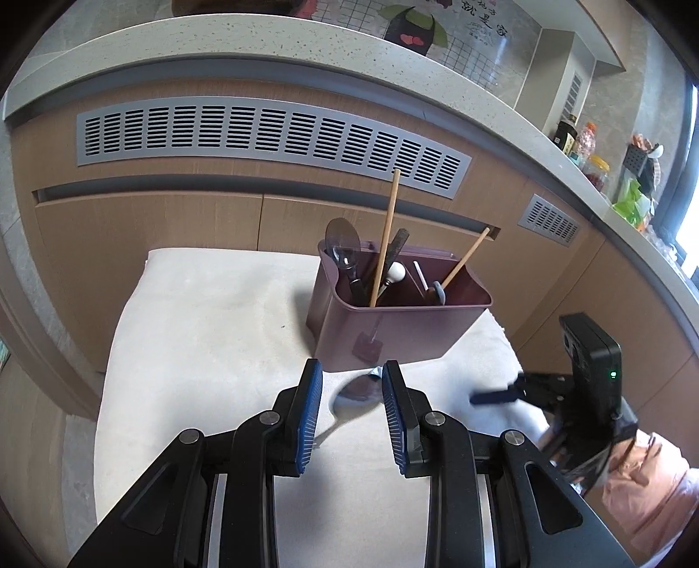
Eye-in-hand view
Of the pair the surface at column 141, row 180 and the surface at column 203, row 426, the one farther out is the surface at column 141, row 180.
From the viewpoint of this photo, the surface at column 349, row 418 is 24.3cm away.
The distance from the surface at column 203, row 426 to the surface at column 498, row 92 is 127.9cm.
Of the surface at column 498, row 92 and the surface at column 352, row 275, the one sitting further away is the surface at column 498, row 92.
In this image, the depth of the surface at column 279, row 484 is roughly 17.7cm.
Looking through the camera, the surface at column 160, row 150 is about 24.0cm away.
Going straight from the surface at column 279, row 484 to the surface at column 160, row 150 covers 39.0cm.
